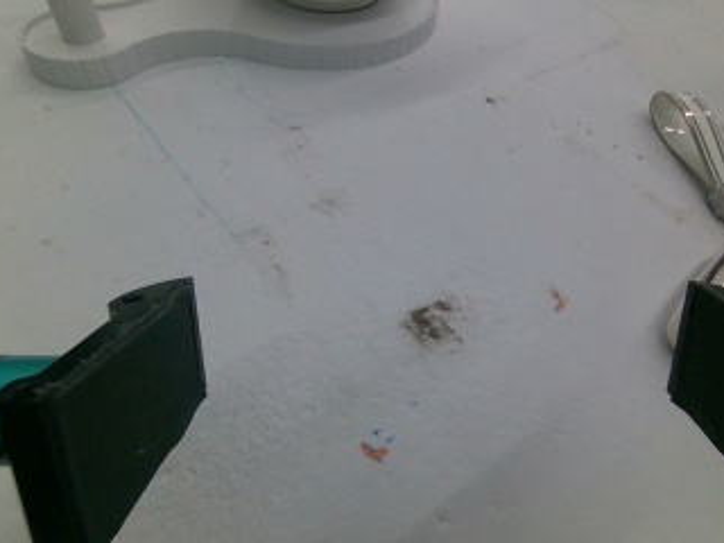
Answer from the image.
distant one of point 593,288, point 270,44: point 270,44
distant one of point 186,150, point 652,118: point 652,118
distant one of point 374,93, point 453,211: point 374,93
